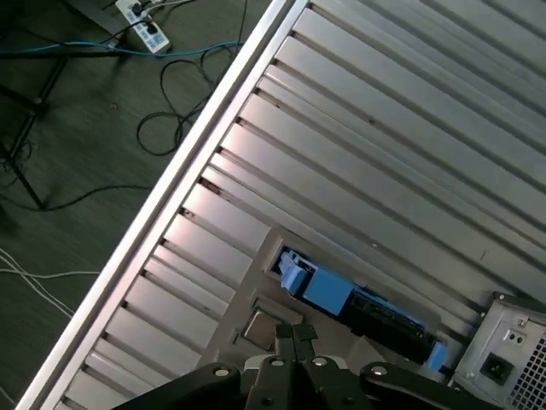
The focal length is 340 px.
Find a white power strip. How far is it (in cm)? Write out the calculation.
Position in the image: (156, 42)
Edges: (135, 30), (151, 18)
Size in the image = sqrt((151 - 135)^2 + (30 - 18)^2) = 20 px
Physical size ≈ 7.4 cm
Depth = focal length * physical size / size in the image = 340 * 7.4 / 20 = 125.8 cm
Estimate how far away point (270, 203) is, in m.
0.382
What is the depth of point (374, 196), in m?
0.385
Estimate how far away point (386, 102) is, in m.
0.391
